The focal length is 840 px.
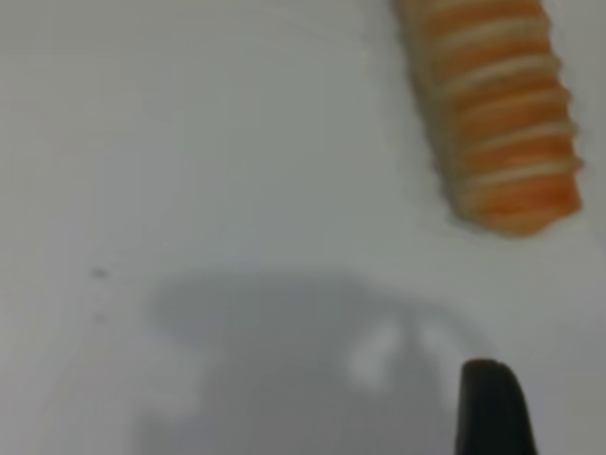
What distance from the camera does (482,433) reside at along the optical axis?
102 millimetres

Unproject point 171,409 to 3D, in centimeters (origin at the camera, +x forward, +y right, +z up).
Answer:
(37.6, -5.8, -8.1)

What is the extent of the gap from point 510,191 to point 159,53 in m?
0.18

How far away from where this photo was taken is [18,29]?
0.40 m

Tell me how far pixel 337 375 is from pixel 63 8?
0.21 meters

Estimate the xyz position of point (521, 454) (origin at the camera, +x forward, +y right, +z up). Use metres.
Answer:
(0.098, 0.026, -0.027)

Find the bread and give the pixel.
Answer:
(490, 77)

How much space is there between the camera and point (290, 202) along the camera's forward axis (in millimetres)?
393

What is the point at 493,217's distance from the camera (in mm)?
363

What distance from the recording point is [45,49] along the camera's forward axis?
40.2 centimetres

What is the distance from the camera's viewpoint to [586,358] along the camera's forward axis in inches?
15.09

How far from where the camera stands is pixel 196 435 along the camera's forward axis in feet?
1.23

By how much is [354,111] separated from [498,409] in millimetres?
304

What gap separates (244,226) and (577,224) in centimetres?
15.8

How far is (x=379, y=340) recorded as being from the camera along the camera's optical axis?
15.07 inches
